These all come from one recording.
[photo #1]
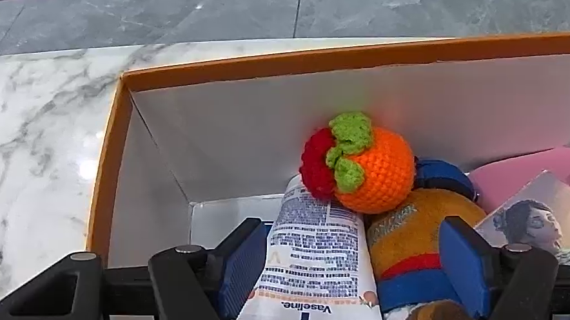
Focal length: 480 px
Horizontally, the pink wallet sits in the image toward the right.
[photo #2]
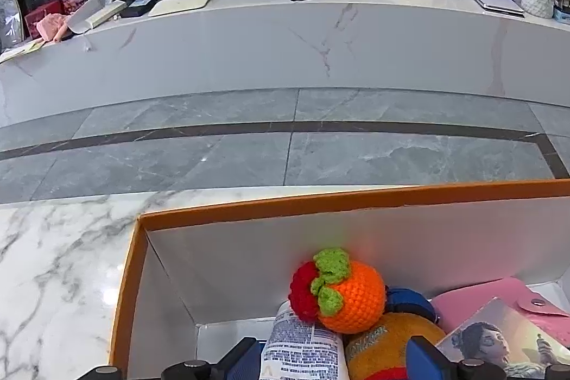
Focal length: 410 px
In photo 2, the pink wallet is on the right.
